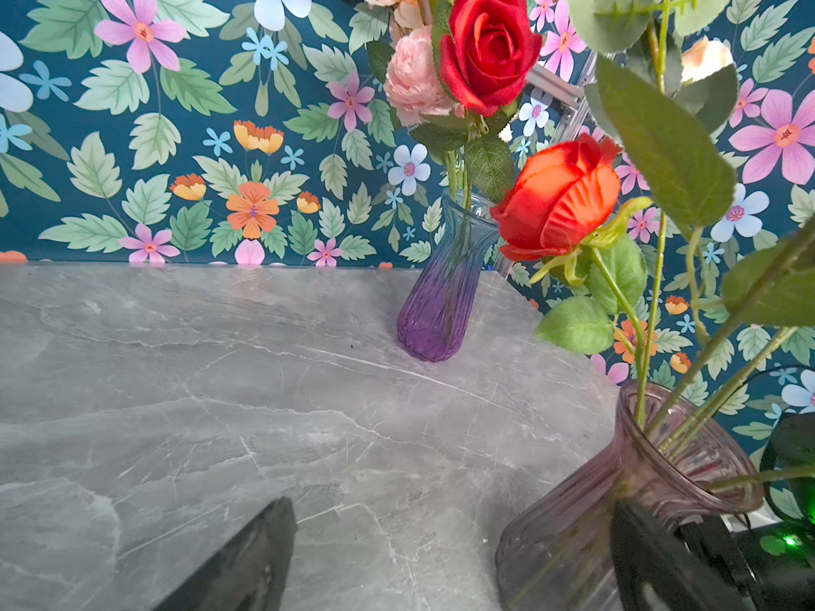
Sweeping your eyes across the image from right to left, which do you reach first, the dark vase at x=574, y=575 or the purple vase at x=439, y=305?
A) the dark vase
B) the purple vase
A

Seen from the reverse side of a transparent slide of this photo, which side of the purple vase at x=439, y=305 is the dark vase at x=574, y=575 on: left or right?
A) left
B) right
A

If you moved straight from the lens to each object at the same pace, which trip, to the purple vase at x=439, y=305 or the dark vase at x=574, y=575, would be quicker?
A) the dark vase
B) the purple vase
A

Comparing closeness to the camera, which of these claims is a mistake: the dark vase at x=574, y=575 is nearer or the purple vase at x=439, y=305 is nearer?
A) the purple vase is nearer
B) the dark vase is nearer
A

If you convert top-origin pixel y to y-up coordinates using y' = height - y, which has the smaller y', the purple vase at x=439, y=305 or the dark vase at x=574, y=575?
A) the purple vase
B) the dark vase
B

